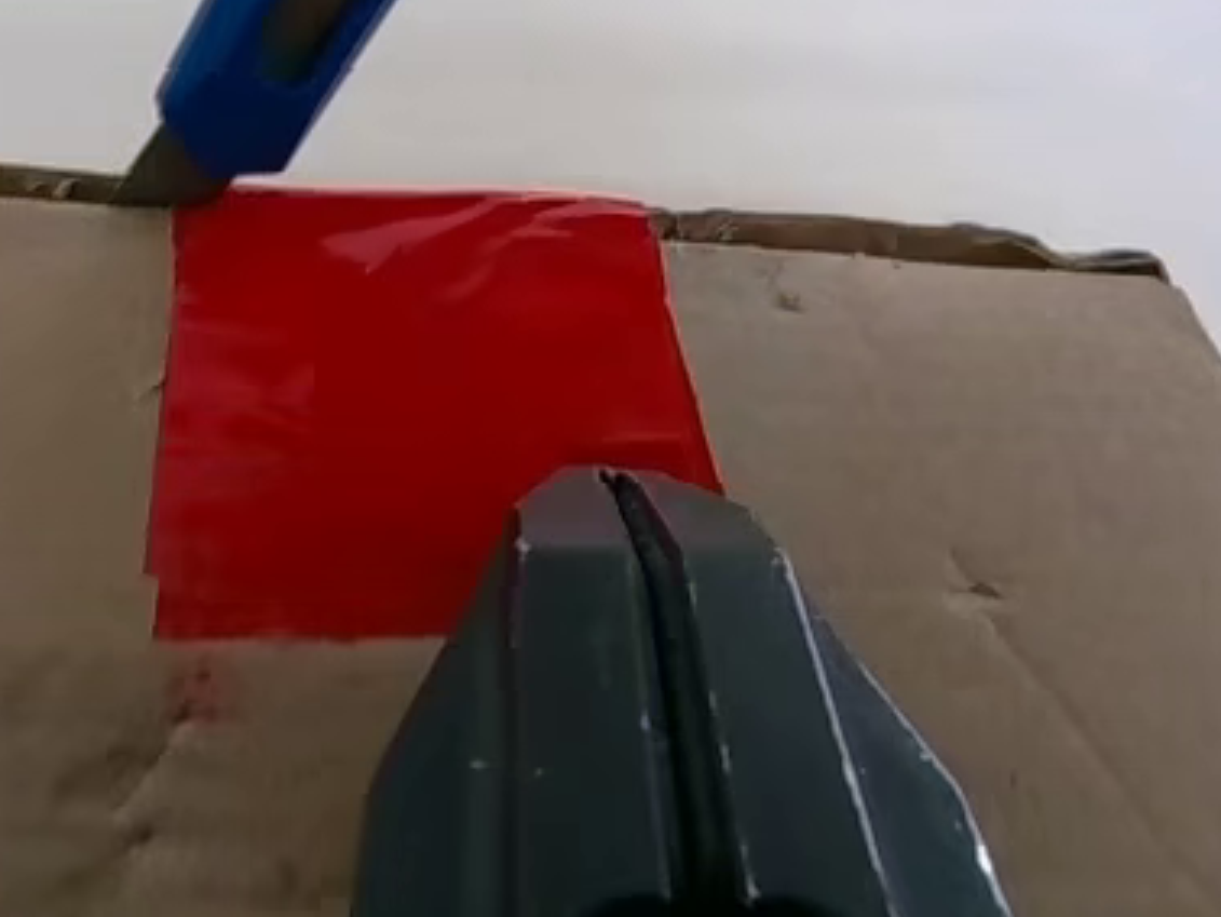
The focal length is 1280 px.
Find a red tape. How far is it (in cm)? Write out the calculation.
Pixel: (399, 406)
Endpoints: (160, 414), (697, 414)
Apparent size = 697 − 160 = 537 px
Actual size ≈ 4.6 cm
Distance = focal length × actual size / apparent size = 1280 × 4.6 / 537 = 11.0 cm
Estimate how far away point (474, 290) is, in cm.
11.9
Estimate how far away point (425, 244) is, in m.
0.12
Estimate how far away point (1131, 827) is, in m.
0.10
